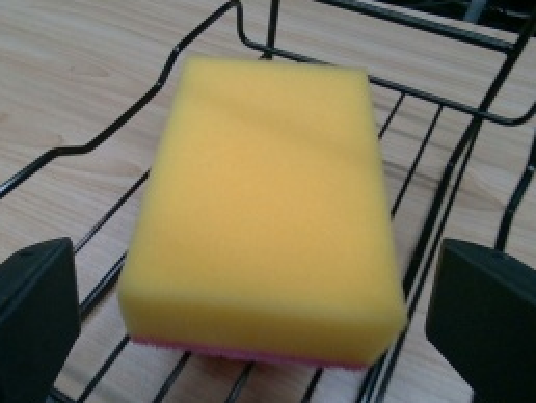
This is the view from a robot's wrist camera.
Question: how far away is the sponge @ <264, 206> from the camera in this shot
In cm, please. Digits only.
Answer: 12.5

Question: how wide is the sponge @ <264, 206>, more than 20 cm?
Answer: Nope.

